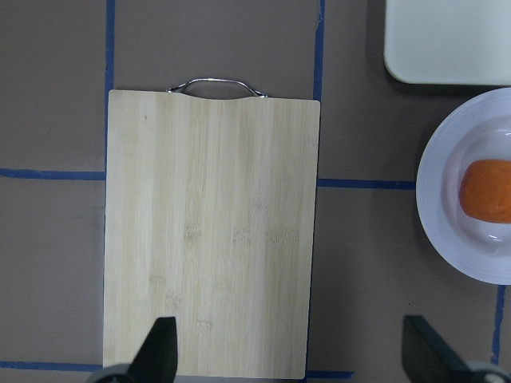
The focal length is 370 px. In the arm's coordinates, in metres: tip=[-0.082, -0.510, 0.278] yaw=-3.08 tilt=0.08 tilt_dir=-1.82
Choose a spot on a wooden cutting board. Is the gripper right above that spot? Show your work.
Wooden cutting board: pixel (211, 177)
Spot straight below the gripper: (264, 234)
Gap right in the picture ~ -0.060 m
Gap up in the picture ~ 0.068 m
Picture right, in the arm's axes = (cos(yaw), sin(yaw)) = (cos(-3.08), sin(-3.08)) = (-0.998, -0.062)
Picture up, in the arm's axes = (-sin(yaw), cos(yaw)) = (0.062, -0.998)
Move = gap right * picture right + gap up * picture up = -0.060 * (-0.998, -0.062) + 0.068 * (0.062, -0.998) = (0.064, -0.064) m
New position = tip + move = (-0.082, -0.510) + (0.064, -0.064) = (-0.018, -0.574) m
Length of the move = sqrt(0.064**2 + (-0.064)**2) = 0.091 m
Lined up (within 0.02 m)? 0.091 >= 0.02, so no
